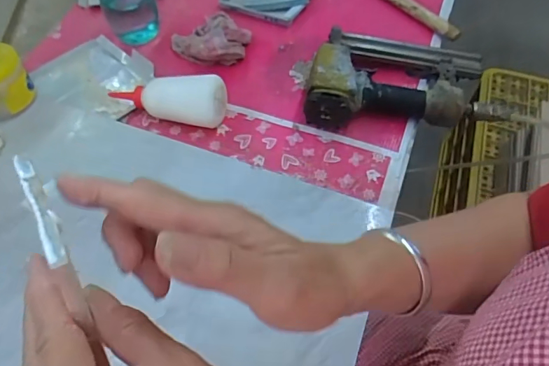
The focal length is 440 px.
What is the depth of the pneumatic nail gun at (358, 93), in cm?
57.9
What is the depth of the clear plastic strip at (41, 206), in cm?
20.8
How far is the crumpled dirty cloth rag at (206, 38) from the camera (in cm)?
64.5
